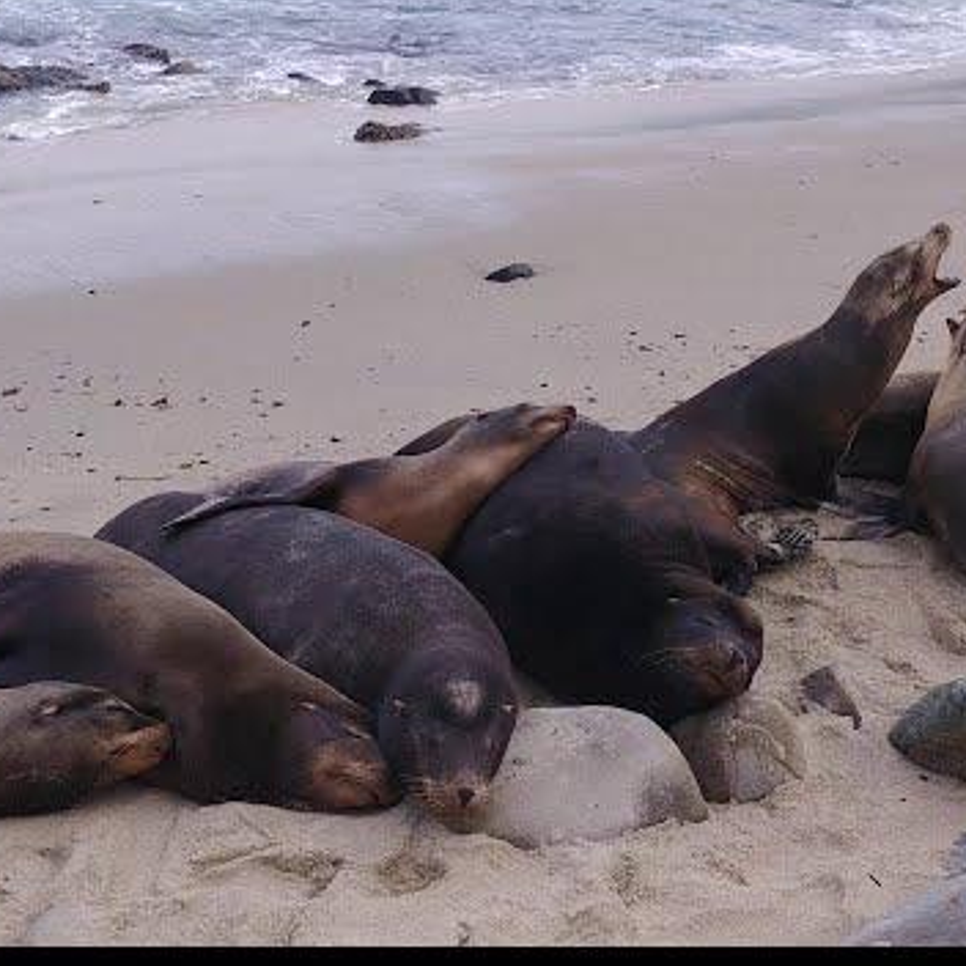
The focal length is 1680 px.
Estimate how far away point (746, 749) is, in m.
4.29
